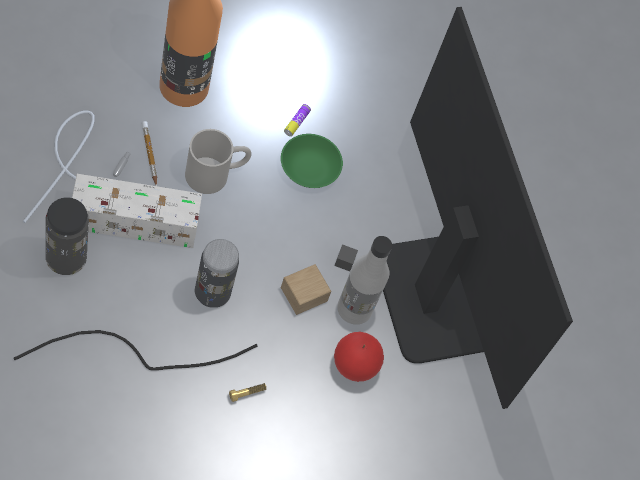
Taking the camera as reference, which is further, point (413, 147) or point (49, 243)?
point (413, 147)

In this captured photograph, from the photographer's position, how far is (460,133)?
2.239 meters

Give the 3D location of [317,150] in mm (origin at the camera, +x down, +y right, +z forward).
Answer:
(-157, -4, 2572)

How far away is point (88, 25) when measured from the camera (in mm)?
2624

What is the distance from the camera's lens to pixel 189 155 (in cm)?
244.2

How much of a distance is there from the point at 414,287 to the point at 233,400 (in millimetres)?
375

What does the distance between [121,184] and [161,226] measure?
0.096 meters

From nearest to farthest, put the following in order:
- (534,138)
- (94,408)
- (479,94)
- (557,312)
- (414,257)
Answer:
(557,312) → (479,94) → (94,408) → (414,257) → (534,138)

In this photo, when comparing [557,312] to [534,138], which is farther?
[534,138]

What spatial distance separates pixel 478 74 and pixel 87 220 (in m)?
0.649

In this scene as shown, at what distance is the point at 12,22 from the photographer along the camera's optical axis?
260.0 cm

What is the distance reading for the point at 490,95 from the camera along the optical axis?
2.112 metres

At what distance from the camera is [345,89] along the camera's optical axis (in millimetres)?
2650

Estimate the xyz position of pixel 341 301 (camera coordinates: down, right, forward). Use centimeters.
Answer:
(10.1, 3.5, 241.0)

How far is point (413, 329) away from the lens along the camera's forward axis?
95.92 inches

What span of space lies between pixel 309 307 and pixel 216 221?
0.220 meters

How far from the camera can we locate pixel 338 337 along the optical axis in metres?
2.418
